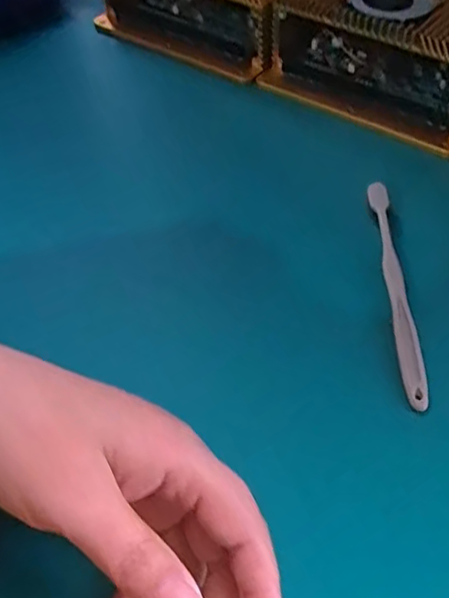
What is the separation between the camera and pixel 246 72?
0.516 metres

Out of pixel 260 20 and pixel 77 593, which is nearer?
pixel 77 593

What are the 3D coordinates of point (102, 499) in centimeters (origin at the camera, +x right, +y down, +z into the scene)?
(-3.9, 6.4, 18.6)

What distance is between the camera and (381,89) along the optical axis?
48.3 centimetres

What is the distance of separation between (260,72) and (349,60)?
75 mm

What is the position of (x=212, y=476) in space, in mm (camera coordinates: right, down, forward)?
(-4, 63, 203)

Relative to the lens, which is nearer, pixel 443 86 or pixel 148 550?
pixel 148 550

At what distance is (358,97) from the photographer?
0.481 metres

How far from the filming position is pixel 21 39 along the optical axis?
61.0cm

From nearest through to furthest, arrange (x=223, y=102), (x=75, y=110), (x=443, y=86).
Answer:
(x=443, y=86) → (x=223, y=102) → (x=75, y=110)

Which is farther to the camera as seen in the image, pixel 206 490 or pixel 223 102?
pixel 223 102

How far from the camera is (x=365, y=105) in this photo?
0.476 meters

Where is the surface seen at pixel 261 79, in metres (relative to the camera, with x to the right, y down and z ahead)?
(0.032, -0.184, 0.511)

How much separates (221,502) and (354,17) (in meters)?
0.384

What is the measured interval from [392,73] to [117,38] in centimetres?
25.9

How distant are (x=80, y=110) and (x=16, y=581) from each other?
1.846ft

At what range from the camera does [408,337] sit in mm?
320

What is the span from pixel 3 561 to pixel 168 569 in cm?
10.0

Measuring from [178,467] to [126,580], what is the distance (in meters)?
0.039

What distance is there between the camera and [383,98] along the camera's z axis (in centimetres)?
47.9

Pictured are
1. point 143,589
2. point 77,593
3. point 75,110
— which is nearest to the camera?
point 143,589

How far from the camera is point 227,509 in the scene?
201 millimetres

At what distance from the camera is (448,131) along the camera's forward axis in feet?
1.479
